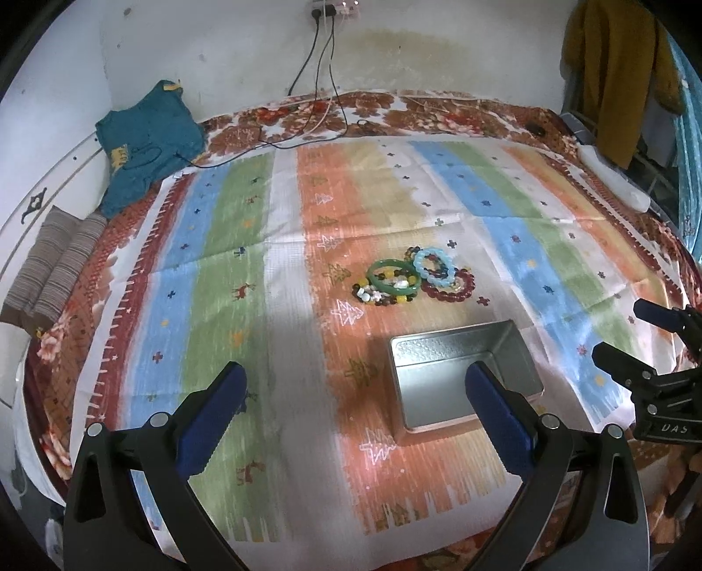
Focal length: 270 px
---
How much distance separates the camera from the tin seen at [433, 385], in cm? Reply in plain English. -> The depth of the tin seen at [433, 385] is 27.7 centimetres.
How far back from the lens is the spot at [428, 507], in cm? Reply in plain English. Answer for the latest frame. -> The depth of the spot at [428, 507] is 18.5 centimetres.
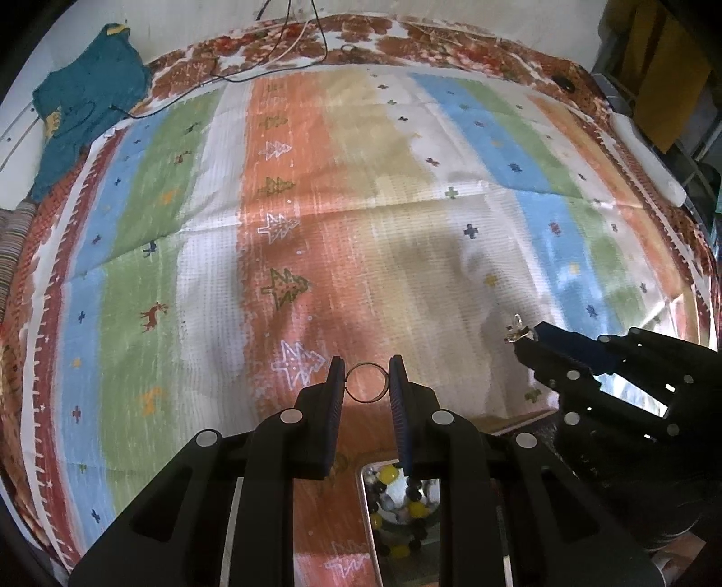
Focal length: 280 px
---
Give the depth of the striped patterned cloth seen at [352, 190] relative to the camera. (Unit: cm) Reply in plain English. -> The striped patterned cloth seen at [352, 190] appears at a camera distance of 28.3 centimetres.
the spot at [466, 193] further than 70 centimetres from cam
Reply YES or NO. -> NO
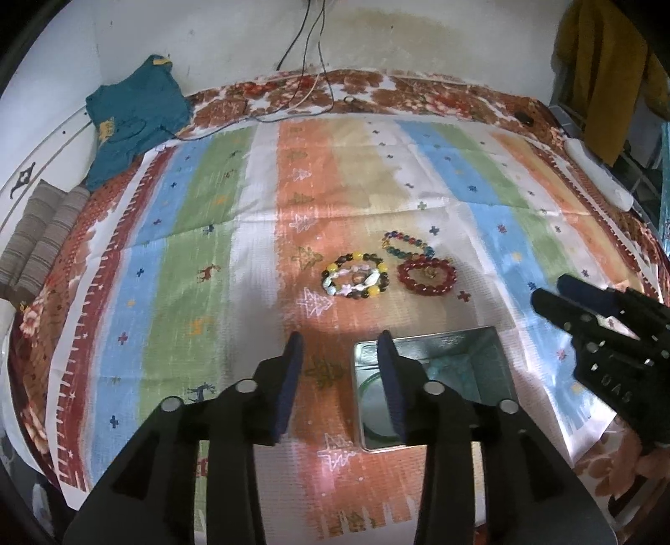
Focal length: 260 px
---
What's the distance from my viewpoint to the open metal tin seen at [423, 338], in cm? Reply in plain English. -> In this image, the depth of the open metal tin seen at [423, 338] is roughly 21.4 centimetres.
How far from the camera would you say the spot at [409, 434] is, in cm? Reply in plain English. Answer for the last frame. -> The depth at the spot at [409, 434] is 6.5 centimetres.
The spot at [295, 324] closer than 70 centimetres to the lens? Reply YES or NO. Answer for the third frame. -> YES
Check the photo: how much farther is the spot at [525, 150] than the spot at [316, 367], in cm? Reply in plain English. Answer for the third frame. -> The depth of the spot at [525, 150] exceeds that of the spot at [316, 367] by 36.5 centimetres.
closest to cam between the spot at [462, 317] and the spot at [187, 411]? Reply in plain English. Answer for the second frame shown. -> Between the spot at [462, 317] and the spot at [187, 411], the one that comes first in depth is the spot at [187, 411].
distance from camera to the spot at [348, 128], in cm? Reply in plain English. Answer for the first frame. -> The camera sees the spot at [348, 128] at a depth of 74.1 centimetres.
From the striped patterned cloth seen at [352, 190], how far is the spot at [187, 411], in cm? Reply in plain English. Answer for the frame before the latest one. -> The direct distance between the striped patterned cloth seen at [352, 190] and the spot at [187, 411] works out to 26.6 centimetres.
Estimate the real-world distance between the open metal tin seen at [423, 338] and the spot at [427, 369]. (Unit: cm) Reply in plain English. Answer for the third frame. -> The distance separating the open metal tin seen at [423, 338] and the spot at [427, 369] is roughly 5.6 centimetres.
